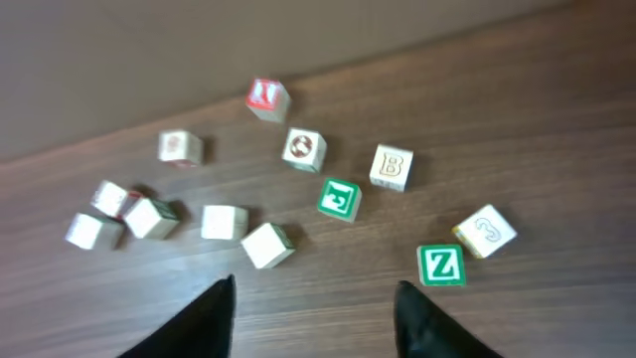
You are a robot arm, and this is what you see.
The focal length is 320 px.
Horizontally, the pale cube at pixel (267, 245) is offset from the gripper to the left.
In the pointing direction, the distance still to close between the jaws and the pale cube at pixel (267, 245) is 16.3 centimetres.
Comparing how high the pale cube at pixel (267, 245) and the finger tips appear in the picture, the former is higher.
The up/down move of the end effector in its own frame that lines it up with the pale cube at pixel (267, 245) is 10.1 centimetres down.
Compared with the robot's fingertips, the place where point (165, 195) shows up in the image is higher.
